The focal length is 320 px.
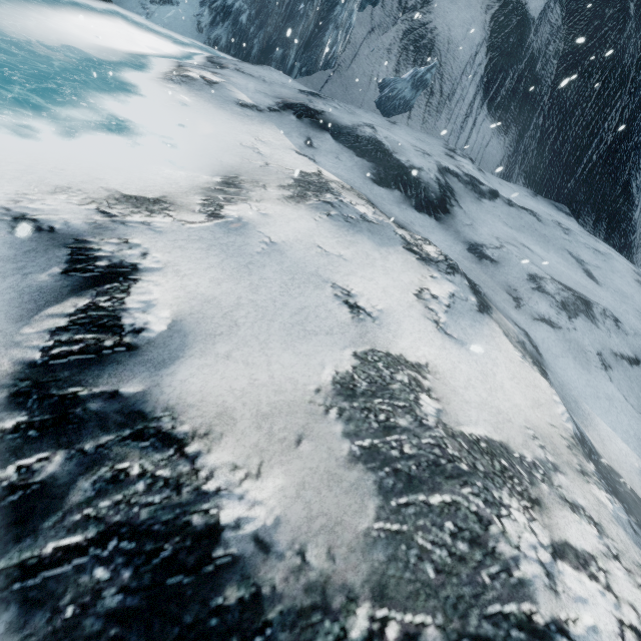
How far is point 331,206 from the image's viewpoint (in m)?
4.25

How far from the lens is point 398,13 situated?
1293 cm

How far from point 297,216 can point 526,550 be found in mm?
3516

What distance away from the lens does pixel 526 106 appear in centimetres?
1331

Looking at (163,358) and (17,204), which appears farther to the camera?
(17,204)

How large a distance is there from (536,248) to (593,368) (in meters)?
4.98

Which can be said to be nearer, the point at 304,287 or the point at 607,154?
the point at 304,287

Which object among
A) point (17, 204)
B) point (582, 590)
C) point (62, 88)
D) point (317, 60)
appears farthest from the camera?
point (317, 60)

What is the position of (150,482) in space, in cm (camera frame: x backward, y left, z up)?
(-155, 82, -78)

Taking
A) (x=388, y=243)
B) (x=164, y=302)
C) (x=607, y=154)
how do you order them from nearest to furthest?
(x=164, y=302), (x=388, y=243), (x=607, y=154)

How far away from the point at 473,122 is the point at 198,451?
51.1 feet

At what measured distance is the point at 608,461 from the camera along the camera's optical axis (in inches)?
123

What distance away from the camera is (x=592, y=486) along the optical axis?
215 centimetres

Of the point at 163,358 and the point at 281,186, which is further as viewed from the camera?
the point at 281,186

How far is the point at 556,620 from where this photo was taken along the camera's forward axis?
1.32m

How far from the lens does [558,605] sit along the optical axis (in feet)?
4.51

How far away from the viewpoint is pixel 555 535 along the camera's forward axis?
5.48 ft

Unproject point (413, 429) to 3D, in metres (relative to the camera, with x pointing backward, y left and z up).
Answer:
(-1.99, -0.58, -0.68)

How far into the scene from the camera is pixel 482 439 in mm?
2096

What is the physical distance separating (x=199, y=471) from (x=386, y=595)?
1000 mm

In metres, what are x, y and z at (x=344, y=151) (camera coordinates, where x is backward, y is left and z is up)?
(-6.84, -0.50, 3.60)

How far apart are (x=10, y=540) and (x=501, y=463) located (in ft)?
8.17

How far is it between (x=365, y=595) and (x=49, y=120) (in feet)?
19.3
